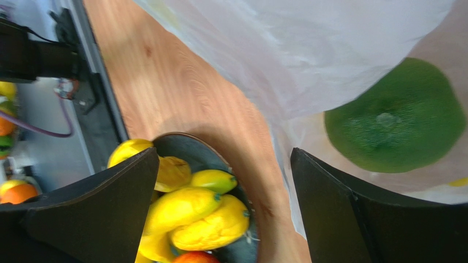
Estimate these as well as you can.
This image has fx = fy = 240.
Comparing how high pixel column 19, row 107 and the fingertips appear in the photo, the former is higher.
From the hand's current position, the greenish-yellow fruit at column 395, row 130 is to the right.
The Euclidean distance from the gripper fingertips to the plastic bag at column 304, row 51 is 12.5 cm.
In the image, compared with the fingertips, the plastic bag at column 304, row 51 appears higher.
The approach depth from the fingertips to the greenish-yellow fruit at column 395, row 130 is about 2.8 cm.
